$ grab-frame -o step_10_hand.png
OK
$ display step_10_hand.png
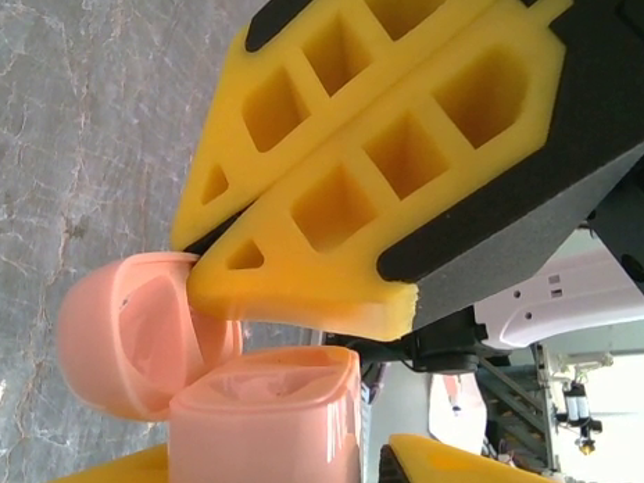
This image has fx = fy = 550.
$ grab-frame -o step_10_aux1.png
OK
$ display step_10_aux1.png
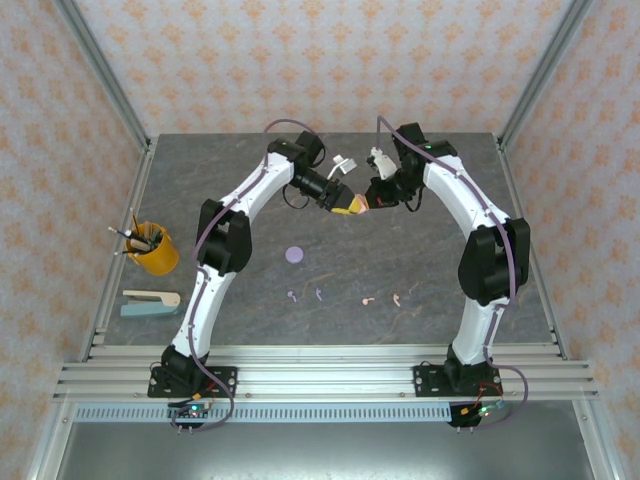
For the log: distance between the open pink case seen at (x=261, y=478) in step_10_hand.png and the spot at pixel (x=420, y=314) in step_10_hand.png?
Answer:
It's about 3.6 cm.
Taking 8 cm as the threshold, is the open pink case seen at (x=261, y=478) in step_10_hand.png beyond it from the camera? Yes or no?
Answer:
No
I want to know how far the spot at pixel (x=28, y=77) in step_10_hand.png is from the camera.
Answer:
Estimated at 24.5 cm.
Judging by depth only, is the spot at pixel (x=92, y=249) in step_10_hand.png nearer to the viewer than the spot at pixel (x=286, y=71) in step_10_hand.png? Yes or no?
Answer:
No
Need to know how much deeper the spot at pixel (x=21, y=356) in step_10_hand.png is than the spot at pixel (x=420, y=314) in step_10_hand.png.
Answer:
Around 13.7 cm deeper.
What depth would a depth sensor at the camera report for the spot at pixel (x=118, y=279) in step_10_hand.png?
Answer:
I'd say 6.7 cm.
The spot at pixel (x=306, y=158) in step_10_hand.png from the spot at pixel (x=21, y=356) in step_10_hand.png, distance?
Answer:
Just about 19.6 cm.
